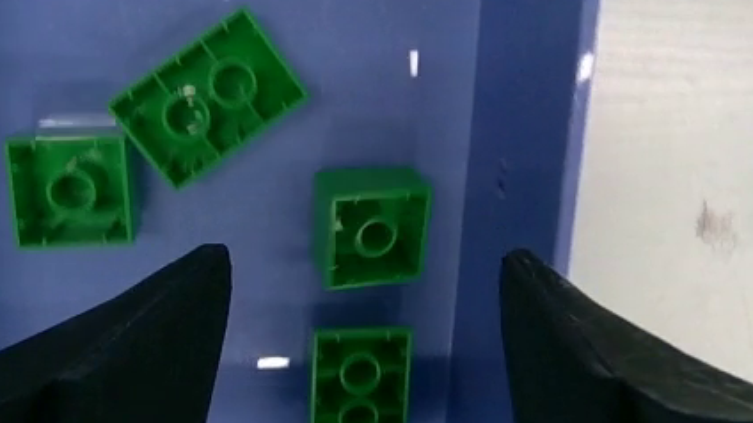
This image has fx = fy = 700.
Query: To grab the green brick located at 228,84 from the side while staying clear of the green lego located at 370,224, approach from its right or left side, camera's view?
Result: left
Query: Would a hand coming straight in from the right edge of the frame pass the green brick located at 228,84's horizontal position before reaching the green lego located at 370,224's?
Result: no
